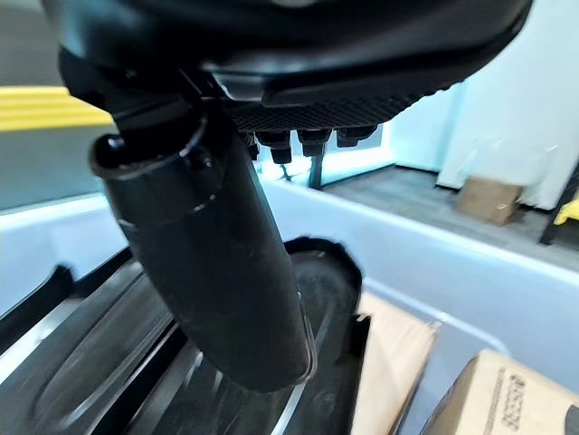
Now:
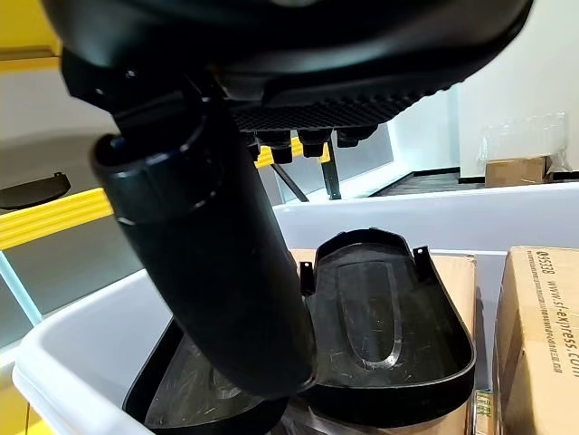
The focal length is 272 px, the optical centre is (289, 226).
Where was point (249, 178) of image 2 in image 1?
on the gripper
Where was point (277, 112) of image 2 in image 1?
on the gripper
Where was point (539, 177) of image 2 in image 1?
[508, 203]
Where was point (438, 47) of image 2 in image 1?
on the gripper
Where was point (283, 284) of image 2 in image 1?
on the gripper
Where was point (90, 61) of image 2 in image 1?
on the gripper
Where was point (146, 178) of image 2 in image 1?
on the gripper
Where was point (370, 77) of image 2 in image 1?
on the gripper
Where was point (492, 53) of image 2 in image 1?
on the gripper
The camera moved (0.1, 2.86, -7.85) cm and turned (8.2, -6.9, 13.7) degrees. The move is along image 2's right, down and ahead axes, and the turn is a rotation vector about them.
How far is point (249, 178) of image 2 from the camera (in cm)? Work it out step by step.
Match in image 1: it moves with the camera, so can't triangulate
Depth by eye ≈ 6.3 cm
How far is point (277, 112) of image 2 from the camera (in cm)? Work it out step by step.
Match in image 1: it moves with the camera, so can't triangulate
Depth by eye ≈ 7.0 cm
